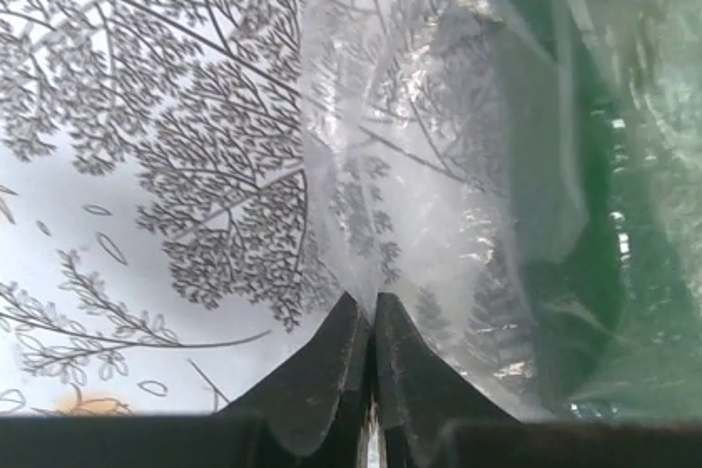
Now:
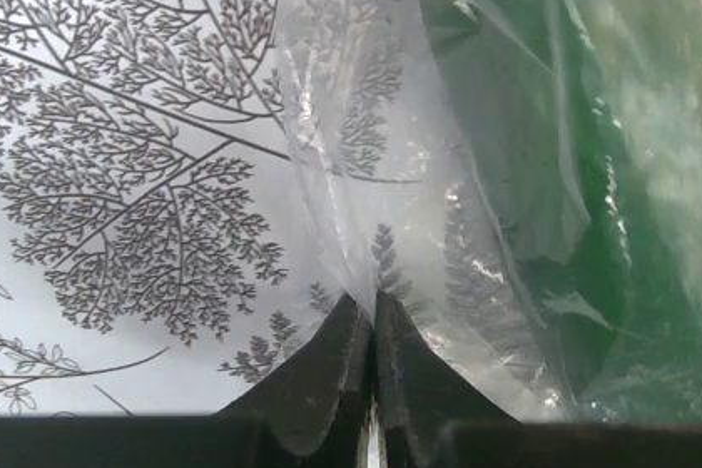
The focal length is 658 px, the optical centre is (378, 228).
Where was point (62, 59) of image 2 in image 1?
[226, 39]
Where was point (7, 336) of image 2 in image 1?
[113, 300]
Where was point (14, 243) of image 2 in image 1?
[140, 210]
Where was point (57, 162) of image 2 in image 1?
[200, 138]
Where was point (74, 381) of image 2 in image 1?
[169, 353]
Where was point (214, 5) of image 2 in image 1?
[384, 8]
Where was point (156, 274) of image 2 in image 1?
[272, 259]
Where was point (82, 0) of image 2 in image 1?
out of view
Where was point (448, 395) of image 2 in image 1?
on the gripper
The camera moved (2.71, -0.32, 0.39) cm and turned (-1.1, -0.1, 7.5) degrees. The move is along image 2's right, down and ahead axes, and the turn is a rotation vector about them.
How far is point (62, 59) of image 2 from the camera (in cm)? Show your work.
Same point in image 1: (226, 39)
Lens distortion: small
Corrected for the turn = (226, 39) rotated by (1.1, 0.1, -7.5) degrees = (202, 47)
Parallax in x = 202 - 62 = 140 px
Pixels from centre = 202 - 378 = -176 px
Depth = (focal length × move right - pixels from centre × move ahead) / parallax = (658 × 2.71 - (-176) × 0.39) / 140 = (1783.18 - (-68.64)) / 140 = 1851.82 / 140 = 13.2 cm
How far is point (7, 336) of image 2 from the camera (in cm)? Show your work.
Same point in image 1: (113, 300)
Lens distortion: small
Corrected for the turn = (113, 300) rotated by (1.1, 0.1, -7.5) degrees = (126, 321)
Parallax in x = 126 - 7 = 119 px
Pixels from centre = 126 - 378 = -252 px
Depth = (focal length × move right - pixels from centre × move ahead) / parallax = (658 × 2.71 - (-252) × 0.39) / 119 = (1783.18 - (-98.28)) / 119 = 1881.46 / 119 = 15.8 cm
